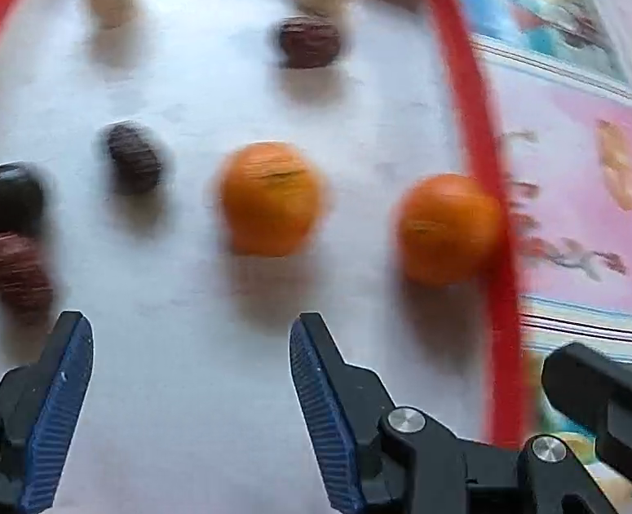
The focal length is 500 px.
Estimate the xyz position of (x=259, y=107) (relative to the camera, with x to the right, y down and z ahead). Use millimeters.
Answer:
(-21, -58, 189)

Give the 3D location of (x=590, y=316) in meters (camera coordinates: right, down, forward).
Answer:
(0.116, 0.028, 0.187)

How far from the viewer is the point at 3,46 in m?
0.165

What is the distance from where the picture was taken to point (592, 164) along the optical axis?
0.724ft

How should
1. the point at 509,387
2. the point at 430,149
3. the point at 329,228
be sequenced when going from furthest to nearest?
the point at 430,149 → the point at 329,228 → the point at 509,387

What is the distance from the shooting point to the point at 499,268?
16.1 centimetres

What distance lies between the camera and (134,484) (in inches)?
5.12

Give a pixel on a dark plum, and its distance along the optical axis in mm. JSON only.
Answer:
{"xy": [8, 197], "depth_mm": 132}

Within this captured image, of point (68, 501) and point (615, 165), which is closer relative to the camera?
point (68, 501)

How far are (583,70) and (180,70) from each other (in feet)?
0.742

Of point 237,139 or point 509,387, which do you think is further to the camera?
point 237,139

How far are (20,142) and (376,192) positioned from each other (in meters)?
0.135

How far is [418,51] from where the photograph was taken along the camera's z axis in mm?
223

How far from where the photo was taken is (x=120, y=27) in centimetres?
18.9

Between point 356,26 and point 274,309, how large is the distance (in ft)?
0.468

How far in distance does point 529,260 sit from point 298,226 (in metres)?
0.104

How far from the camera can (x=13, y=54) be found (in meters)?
0.169

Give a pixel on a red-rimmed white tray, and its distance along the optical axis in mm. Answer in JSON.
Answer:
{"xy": [481, 98], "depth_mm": 186}

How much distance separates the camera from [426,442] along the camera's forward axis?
0.263ft
